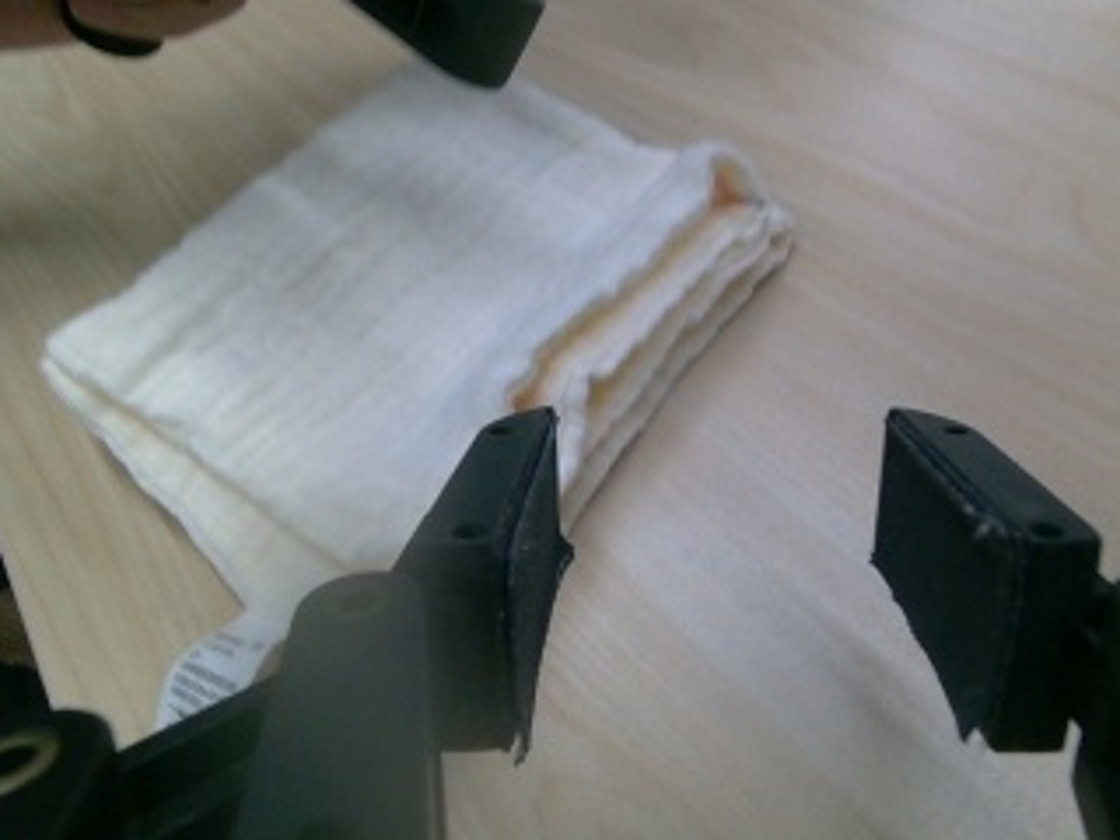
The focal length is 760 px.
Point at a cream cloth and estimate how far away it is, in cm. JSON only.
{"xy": [481, 260], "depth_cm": 21.2}
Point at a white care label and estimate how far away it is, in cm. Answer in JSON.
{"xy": [218, 666], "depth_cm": 14.2}
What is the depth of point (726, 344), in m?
0.181
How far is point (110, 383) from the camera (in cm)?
20.7
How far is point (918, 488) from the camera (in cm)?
8.7
